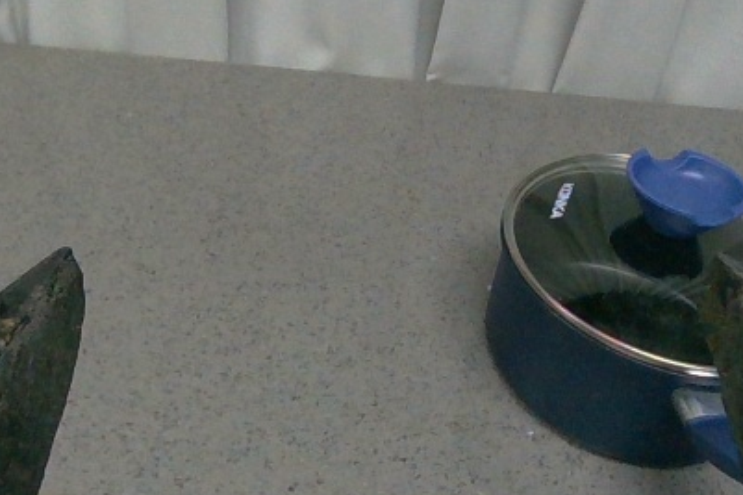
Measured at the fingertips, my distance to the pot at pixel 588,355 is 0.30 m.
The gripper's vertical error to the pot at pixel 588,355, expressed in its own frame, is 0.20 m down.
